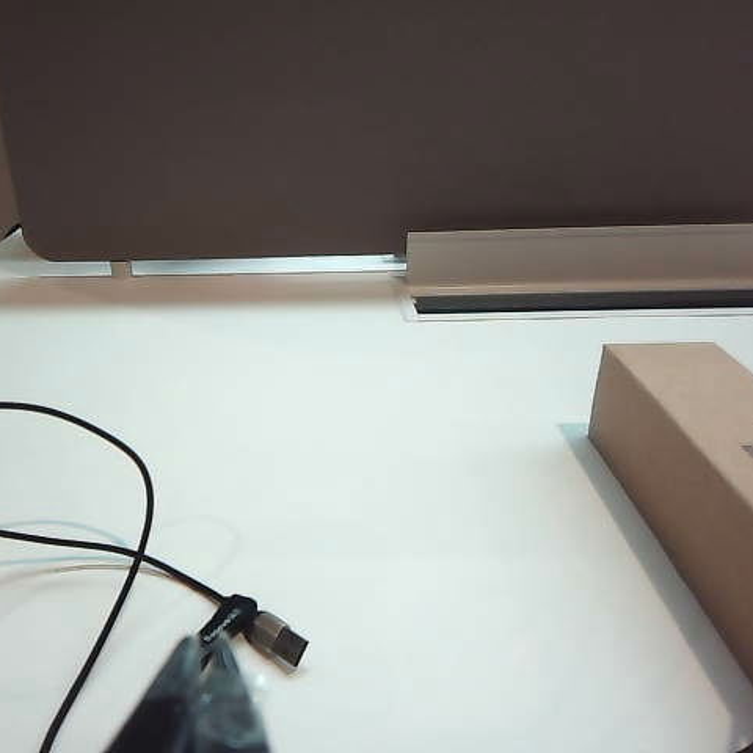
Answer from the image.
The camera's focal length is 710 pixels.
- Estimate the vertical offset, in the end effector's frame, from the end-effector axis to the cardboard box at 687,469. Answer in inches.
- 4.8 inches down
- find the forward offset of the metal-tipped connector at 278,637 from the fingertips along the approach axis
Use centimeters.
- approximately 14.9 centimeters
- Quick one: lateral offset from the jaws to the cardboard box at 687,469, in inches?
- 7.9 inches right
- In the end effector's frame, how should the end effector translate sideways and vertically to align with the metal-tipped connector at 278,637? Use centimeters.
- 0.9 centimeters right, 16.6 centimeters down
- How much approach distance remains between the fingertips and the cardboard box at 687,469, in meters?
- approximately 0.212 meters
